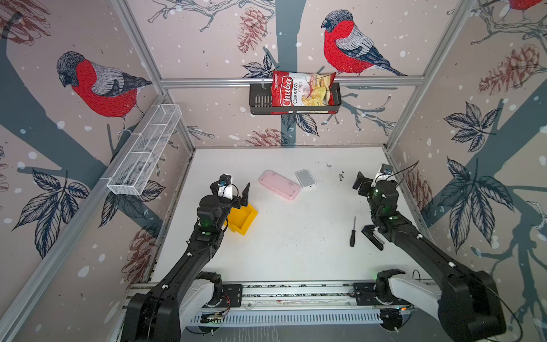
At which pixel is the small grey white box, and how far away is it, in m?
(305, 179), 1.062 m
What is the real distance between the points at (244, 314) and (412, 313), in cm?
57.6
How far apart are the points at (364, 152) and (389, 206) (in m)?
0.638
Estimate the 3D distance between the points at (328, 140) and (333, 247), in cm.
62.9
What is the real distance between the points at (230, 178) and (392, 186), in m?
0.511
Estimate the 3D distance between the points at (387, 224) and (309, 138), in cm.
72.5
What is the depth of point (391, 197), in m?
0.610
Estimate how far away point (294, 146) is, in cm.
127.6
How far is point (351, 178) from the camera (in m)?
1.090
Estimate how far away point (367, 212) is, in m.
0.964
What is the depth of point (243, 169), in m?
1.137
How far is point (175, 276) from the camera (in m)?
0.475
